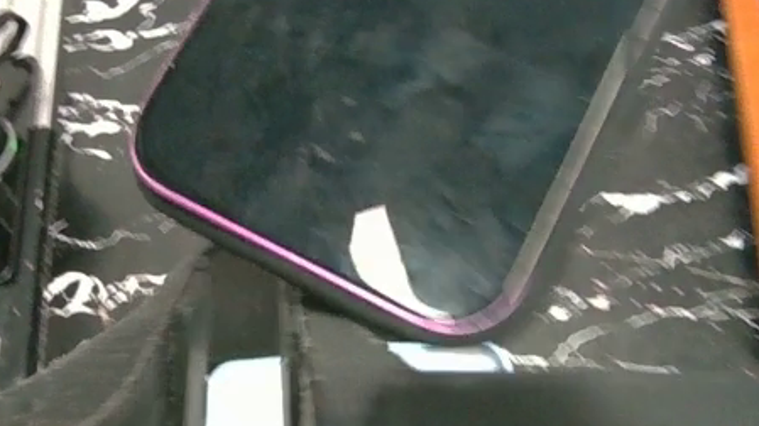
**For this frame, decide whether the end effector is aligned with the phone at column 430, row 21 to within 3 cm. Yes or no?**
no

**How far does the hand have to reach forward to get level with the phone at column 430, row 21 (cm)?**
roughly 1.0 cm

